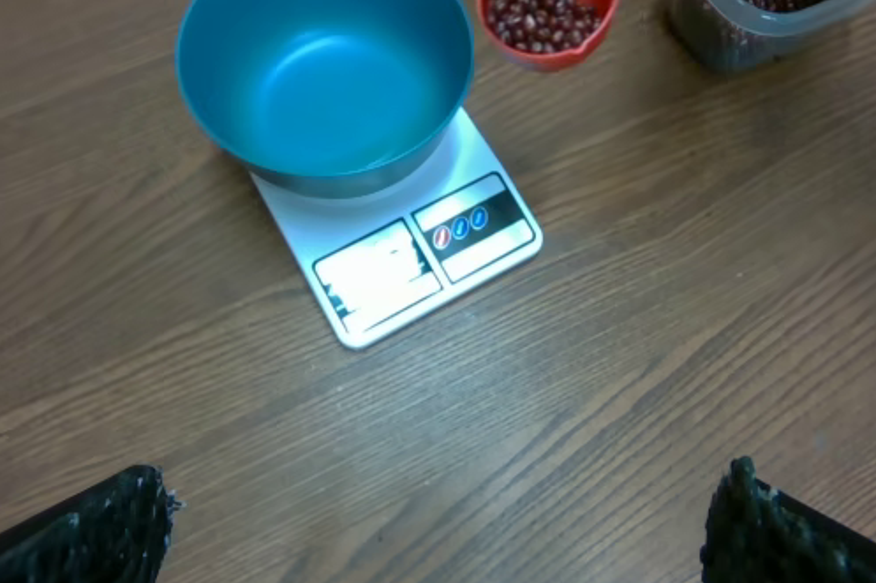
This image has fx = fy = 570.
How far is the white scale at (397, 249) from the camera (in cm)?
38.5
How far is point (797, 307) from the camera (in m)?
0.396
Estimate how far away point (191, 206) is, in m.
0.398
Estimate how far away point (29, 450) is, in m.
0.344
